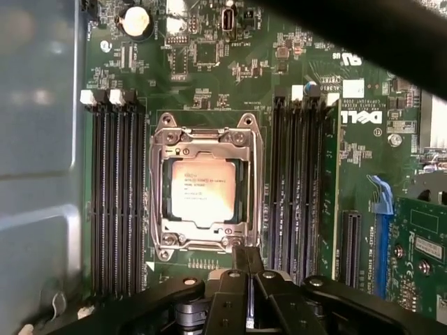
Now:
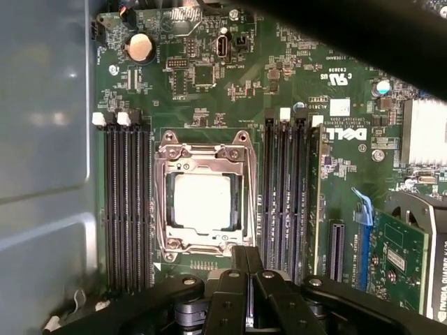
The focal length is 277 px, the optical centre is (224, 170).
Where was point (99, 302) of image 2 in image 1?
[82, 308]
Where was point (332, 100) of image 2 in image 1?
[345, 81]
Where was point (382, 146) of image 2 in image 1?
[399, 130]
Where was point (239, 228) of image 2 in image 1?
[244, 220]
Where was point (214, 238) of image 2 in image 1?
[215, 232]
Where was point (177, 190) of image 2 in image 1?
[175, 178]
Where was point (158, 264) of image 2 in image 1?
[152, 264]
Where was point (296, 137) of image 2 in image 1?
[307, 119]
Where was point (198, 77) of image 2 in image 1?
[200, 56]
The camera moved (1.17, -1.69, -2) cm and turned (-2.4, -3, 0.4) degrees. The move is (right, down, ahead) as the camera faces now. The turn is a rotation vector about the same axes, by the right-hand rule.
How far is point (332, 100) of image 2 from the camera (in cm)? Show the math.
In image 1: (345, 81)
Lens distortion: small
With the camera's turn undone = (345, 81) rotated by (2.4, 3, -0.4) degrees = (364, 65)
Parallax in y = 65 - 100 = -35 px
Pixels from centre = 65 - 170 = -105 px
Depth = (focal length * move down - pixels from centre * move ahead) / parallax = (277 * (-1.69) - (-105) * (-2)) / (-35) = (-468.13 - 210) / (-35) = -678.13 / (-35) = 19.4 cm
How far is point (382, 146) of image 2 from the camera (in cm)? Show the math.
In image 1: (399, 130)
Lens distortion: small
With the camera's turn undone = (399, 130) rotated by (2.4, 3, -0.4) degrees = (421, 115)
Parallax in x = 421 - 382 = 39 px
Pixels from centre = 421 - 224 = 197 px
Depth = (focal length * move right - pixels from centre * move ahead) / parallax = (277 * 1.17 - 197 * (-2)) / 39 = (324.09 - (-394)) / 39 = 718.09 / 39 = 18.4 cm
